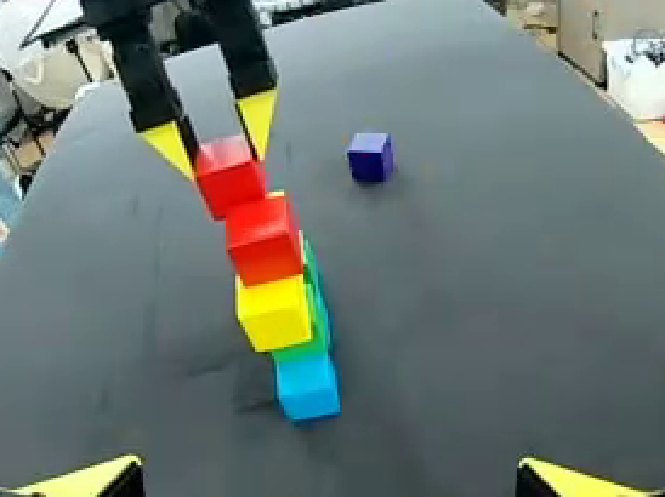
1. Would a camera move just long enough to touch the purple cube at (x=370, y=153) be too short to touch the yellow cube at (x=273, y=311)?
no
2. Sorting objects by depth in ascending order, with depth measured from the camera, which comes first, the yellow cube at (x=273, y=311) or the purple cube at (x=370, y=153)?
the yellow cube
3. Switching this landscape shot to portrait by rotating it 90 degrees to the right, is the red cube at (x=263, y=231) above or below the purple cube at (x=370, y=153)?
above
